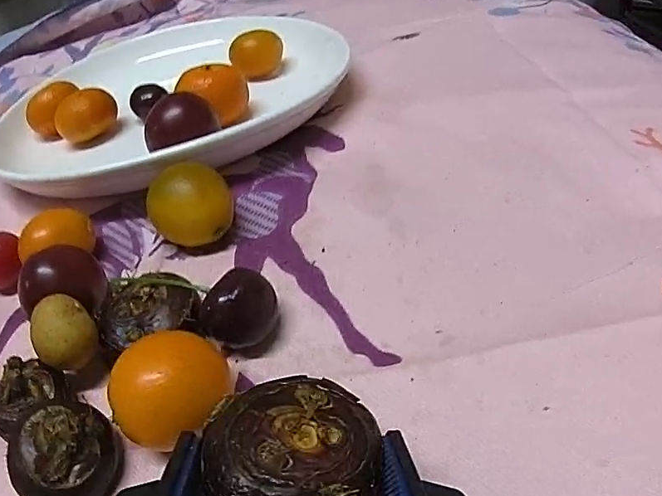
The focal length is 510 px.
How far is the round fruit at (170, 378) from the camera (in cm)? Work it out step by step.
True size ≈ 3.8 cm
Opposite edges: (124, 435), (203, 339)
Apparent size = √((203 − 124)² + (435 − 339)²) = 124 px
Depth = focal length × true size ÷ apparent size = 510 × 3.8 ÷ 124 = 15.6 cm
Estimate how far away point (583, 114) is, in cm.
25.4
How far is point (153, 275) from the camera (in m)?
0.190
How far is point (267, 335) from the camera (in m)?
0.187
